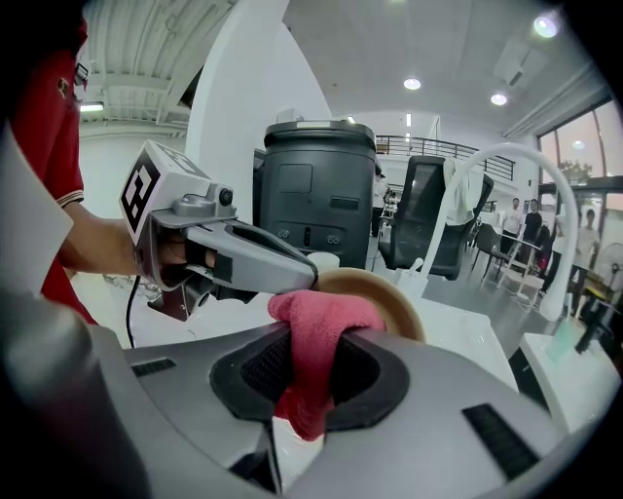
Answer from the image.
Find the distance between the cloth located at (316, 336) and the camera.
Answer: About 3.1 inches
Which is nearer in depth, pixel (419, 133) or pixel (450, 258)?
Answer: Pixel (450, 258)
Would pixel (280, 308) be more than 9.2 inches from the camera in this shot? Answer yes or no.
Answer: No
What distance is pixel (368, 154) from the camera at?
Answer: About 21.1 inches
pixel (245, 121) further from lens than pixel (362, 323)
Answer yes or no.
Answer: Yes
